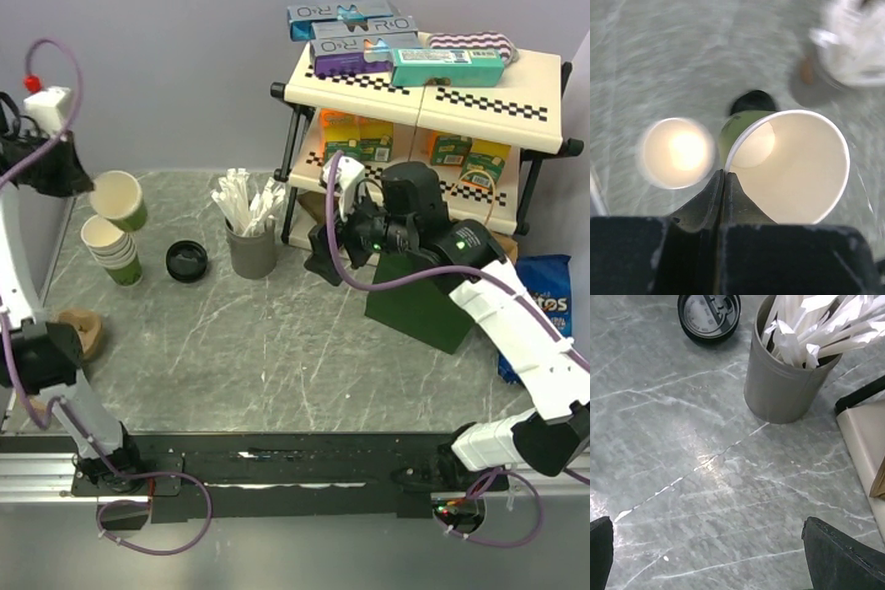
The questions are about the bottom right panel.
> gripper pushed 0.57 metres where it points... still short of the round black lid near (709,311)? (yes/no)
No
